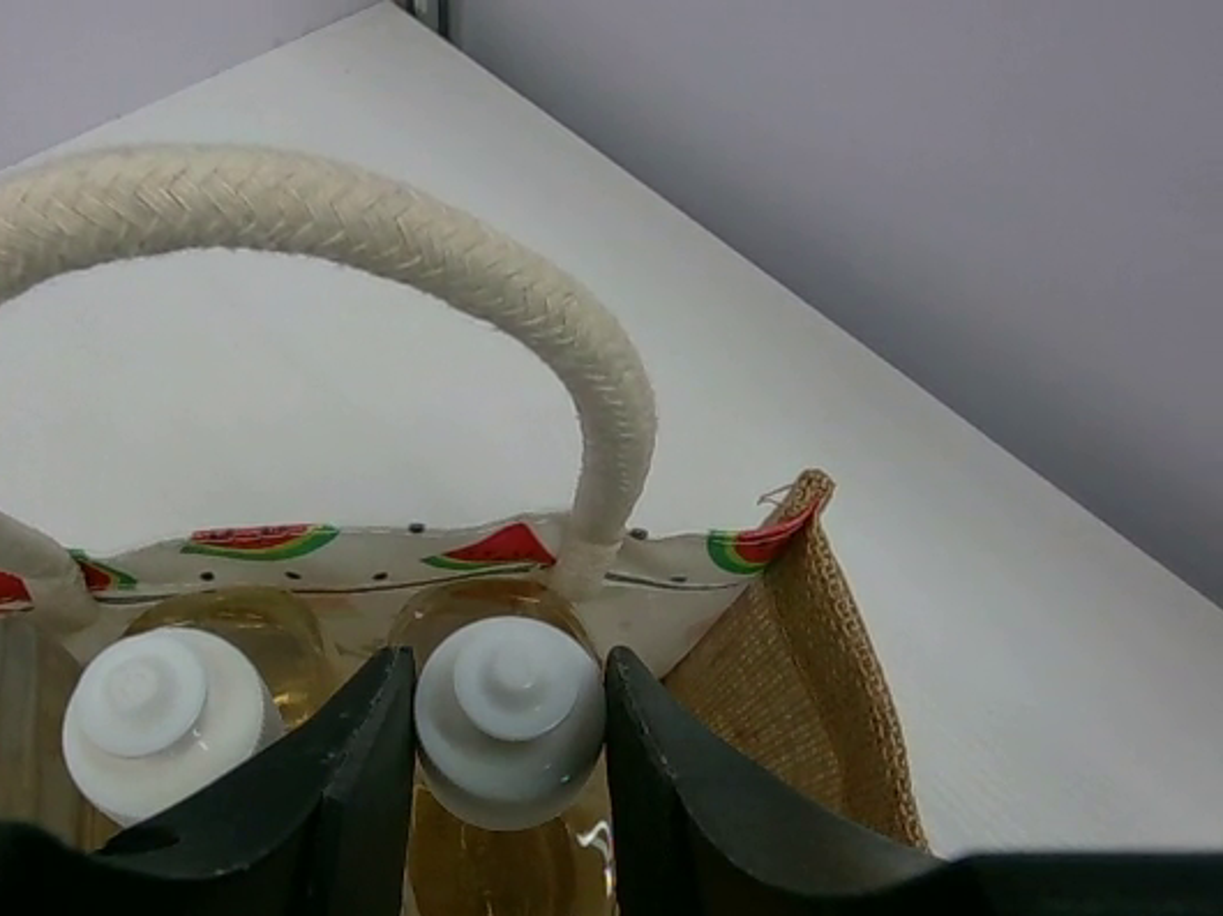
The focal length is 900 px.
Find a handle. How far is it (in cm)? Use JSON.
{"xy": [141, 201], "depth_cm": 7.5}
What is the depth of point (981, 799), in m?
0.316
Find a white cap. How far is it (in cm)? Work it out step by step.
Location: (511, 697)
Opposite edges: (509, 617), (509, 829)
Size in the image = 829 − 617 = 212 px
True size ≈ 3.3 cm
Distance = focal length × true size ÷ size in the image = 900 × 3.3 ÷ 212 = 14.0 cm
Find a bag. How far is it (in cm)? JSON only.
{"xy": [741, 617], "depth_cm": 22.2}
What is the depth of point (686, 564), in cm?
19.3
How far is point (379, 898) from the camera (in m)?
0.107
